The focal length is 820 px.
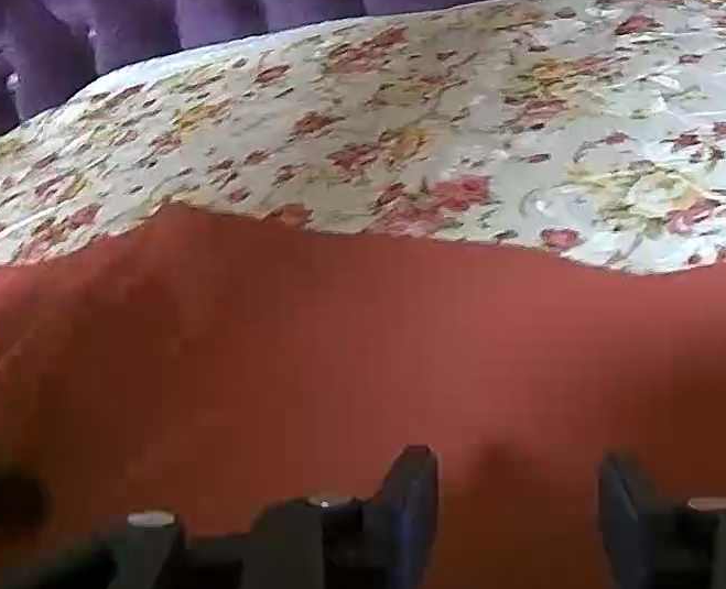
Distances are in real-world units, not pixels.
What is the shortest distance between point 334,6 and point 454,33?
0.16 m

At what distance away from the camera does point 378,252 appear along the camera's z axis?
291 millimetres

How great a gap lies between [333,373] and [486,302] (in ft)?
0.17

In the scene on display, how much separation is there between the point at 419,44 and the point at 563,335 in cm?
31.4

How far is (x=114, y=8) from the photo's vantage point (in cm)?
69.2

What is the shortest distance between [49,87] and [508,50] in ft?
1.68

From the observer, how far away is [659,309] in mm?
219

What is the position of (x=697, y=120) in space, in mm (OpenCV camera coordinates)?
(139, -74, 318)

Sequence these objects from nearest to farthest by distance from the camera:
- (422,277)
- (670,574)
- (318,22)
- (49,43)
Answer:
(670,574) < (422,277) < (318,22) < (49,43)

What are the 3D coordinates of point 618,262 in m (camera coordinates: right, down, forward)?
(0.085, -0.011, 0.264)

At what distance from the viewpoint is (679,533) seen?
0.09 metres

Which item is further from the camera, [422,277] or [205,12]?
[205,12]

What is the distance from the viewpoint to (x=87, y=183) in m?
0.51

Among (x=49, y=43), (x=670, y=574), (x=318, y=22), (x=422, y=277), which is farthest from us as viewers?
(x=49, y=43)

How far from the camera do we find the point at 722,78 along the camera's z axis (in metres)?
0.34

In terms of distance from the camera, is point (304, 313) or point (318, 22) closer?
point (304, 313)

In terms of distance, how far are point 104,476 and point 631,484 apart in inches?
7.81

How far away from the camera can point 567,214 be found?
0.30 m

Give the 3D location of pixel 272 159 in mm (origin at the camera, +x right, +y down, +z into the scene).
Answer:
(-49, -71, 429)

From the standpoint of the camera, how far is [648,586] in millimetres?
87

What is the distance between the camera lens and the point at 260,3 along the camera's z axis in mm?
641

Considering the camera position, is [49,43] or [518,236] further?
[49,43]

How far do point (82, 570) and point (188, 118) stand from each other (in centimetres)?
48.7
